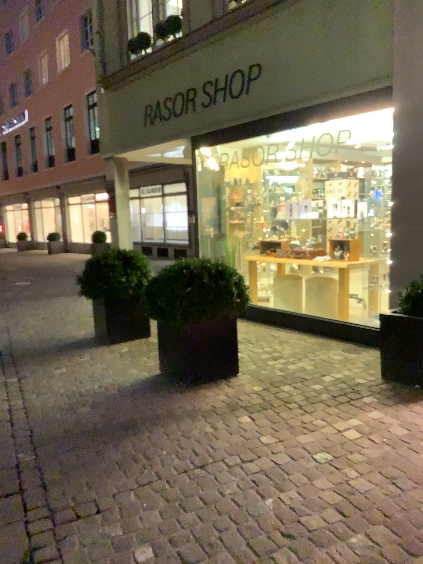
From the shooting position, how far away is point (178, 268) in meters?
3.68

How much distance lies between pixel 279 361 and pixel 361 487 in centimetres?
194

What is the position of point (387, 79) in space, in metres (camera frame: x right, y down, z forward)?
(1.53, -1.70, 4.09)

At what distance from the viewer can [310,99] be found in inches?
184

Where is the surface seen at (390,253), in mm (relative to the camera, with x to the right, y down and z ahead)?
(1576, -197, 4152)

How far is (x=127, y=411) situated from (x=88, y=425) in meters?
0.29

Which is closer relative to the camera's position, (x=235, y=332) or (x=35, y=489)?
(x=35, y=489)

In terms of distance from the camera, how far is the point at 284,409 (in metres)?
3.12

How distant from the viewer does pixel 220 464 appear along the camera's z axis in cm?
247

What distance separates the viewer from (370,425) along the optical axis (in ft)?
9.25

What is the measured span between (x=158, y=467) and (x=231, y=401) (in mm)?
937

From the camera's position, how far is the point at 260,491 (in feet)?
7.27

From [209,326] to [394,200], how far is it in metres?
1.94

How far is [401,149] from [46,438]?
351 centimetres

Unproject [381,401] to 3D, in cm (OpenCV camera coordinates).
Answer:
(114, 84, 316)

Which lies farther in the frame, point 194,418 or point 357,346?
point 357,346

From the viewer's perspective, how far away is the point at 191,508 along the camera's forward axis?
6.94 feet

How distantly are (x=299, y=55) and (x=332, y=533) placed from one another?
14.2ft

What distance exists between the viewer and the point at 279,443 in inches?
105

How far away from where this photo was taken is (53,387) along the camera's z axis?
3787 millimetres

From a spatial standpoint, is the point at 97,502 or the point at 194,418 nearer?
the point at 97,502

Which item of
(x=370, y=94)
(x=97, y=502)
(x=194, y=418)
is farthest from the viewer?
(x=370, y=94)

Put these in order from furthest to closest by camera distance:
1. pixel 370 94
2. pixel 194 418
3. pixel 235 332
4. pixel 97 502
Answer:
pixel 235 332 → pixel 370 94 → pixel 194 418 → pixel 97 502
